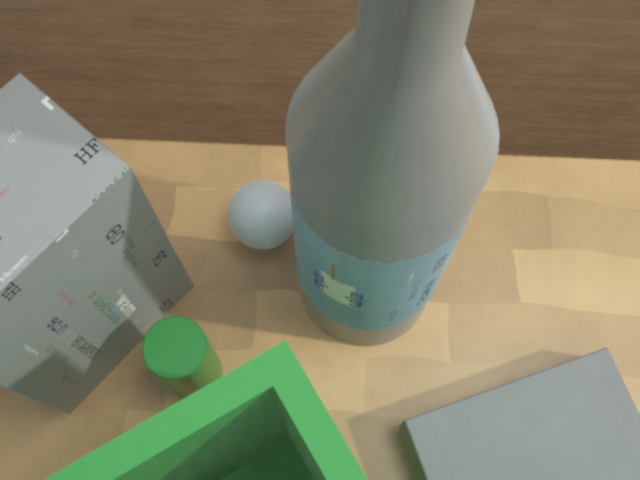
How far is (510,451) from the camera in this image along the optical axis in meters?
0.388

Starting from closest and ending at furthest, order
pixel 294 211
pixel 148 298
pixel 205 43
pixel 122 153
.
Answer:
pixel 294 211, pixel 148 298, pixel 122 153, pixel 205 43

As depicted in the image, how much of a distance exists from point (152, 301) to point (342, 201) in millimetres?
185

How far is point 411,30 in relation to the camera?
0.194m

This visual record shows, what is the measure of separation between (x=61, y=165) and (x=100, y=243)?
38mm

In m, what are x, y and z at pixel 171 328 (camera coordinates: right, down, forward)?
(-0.072, 0.043, 0.372)

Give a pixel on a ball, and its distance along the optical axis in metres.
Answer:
(261, 214), 0.422 metres

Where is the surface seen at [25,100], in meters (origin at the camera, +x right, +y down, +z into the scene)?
(-0.117, -0.055, 0.306)

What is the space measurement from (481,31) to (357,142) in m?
0.500

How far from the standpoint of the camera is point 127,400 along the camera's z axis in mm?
425

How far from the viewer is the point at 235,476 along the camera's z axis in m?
0.408

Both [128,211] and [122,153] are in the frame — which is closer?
[128,211]

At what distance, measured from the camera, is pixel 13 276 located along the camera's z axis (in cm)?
28.1

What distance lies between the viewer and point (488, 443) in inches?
15.34

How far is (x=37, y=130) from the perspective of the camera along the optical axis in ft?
0.989

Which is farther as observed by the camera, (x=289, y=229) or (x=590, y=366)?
(x=289, y=229)

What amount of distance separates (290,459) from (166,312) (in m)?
0.108

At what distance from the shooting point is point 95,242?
0.314 meters
